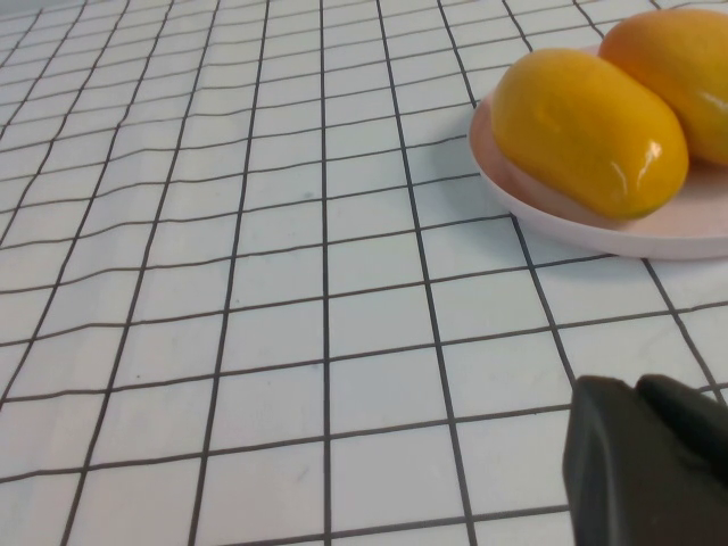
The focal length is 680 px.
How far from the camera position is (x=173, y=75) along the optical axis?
0.523m

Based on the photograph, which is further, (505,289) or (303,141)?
(303,141)

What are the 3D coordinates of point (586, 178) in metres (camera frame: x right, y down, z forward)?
(0.098, -0.045, 0.298)

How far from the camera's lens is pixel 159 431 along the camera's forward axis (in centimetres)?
27.7

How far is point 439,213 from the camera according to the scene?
1.155 ft

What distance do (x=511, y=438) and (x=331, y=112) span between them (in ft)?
0.881

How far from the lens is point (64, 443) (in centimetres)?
28.1

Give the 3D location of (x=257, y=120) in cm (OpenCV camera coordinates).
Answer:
(-6.7, -10.7, 45.4)

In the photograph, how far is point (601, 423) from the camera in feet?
0.277

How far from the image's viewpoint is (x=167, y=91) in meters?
0.505

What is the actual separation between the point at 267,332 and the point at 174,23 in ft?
1.329

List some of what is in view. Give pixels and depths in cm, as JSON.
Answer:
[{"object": "fruit", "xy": [586, 132], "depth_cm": 29.7}, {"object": "pink plate", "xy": [590, 233], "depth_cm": 29.6}]

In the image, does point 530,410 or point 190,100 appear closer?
point 530,410

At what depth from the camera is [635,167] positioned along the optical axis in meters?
0.285

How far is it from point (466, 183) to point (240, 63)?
24.2 cm

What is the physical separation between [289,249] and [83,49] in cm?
36.5

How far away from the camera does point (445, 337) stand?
0.289 m

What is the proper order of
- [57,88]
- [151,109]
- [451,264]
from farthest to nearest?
[57,88]
[151,109]
[451,264]
